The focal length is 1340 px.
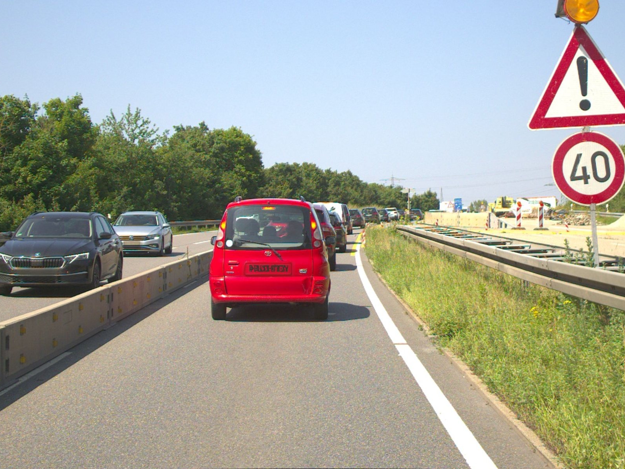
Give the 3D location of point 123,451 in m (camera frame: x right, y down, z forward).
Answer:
(-1.20, 1.37, 8.50)

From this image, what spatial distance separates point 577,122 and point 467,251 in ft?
33.1

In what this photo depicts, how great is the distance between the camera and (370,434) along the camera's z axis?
9093 millimetres

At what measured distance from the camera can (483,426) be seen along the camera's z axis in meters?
9.42

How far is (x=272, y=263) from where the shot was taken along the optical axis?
17.7 meters

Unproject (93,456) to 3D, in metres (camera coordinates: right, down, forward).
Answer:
(-1.37, 1.37, 8.33)

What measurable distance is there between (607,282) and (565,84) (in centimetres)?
276

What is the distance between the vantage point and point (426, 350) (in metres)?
14.6

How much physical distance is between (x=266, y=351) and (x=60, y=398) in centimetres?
394

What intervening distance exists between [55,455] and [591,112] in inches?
275

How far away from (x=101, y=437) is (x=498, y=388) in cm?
332

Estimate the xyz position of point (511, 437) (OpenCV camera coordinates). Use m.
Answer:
(1.33, 1.35, 8.96)

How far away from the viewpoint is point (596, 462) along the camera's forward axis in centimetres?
736

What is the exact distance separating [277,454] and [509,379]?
9.27 feet

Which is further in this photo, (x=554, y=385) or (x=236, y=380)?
(x=236, y=380)

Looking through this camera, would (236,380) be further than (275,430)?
Yes

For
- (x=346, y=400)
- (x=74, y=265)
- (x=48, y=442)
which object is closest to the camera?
(x=48, y=442)

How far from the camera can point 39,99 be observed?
76.7 metres

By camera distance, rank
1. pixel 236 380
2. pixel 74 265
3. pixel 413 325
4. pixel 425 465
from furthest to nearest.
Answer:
pixel 74 265, pixel 413 325, pixel 236 380, pixel 425 465

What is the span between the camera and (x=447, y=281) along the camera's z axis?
21.3 meters

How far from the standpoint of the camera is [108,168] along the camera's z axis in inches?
2760

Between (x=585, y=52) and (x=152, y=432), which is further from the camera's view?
(x=585, y=52)

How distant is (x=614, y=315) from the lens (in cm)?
1161
